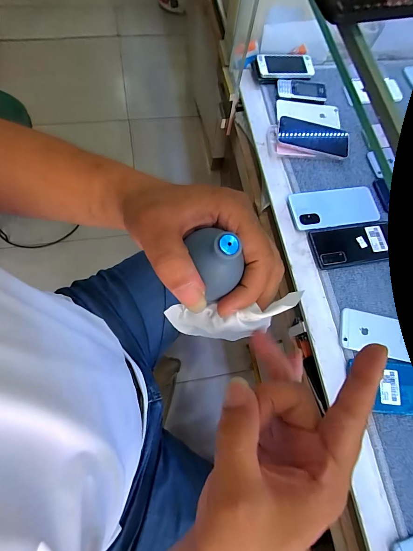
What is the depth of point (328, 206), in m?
0.555
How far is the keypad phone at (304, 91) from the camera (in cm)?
64.7
